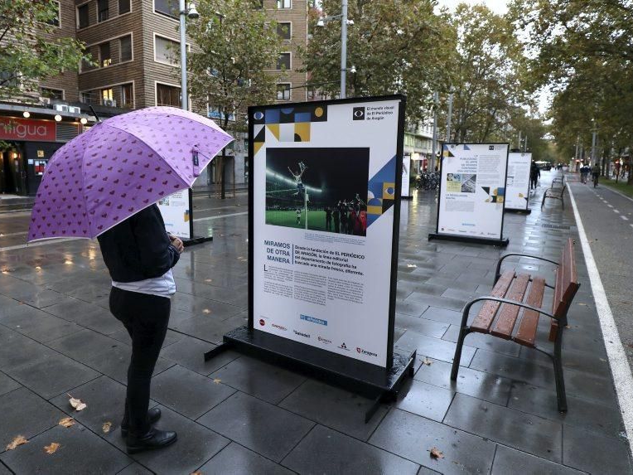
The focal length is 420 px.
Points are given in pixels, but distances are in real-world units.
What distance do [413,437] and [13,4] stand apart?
13.8 metres

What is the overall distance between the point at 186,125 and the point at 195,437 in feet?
6.50

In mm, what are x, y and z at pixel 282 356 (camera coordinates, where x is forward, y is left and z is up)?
(3604, 288, -1014)

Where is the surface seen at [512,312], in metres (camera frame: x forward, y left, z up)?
(3.76, -1.74, -0.67)

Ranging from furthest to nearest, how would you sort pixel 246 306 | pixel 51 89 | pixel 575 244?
1. pixel 51 89
2. pixel 575 244
3. pixel 246 306

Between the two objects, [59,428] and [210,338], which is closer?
[59,428]

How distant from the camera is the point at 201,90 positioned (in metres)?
20.6

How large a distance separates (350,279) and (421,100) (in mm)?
21360

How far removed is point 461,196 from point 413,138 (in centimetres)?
6217

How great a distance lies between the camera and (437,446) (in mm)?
2696

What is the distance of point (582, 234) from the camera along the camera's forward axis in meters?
11.9

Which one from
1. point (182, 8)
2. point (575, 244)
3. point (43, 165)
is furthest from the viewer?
point (43, 165)

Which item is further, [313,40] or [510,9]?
[313,40]

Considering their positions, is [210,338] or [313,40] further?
[313,40]

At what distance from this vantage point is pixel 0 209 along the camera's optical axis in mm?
16689

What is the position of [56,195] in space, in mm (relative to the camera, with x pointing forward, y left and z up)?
(2107, 1304, 212)

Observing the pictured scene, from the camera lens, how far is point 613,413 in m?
3.09

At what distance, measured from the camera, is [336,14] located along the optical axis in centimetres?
2165

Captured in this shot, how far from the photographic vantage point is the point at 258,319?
3938 mm

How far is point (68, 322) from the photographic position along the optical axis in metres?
4.67

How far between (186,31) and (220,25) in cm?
276

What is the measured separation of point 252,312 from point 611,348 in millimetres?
3587

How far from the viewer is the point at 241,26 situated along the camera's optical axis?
19.9 metres
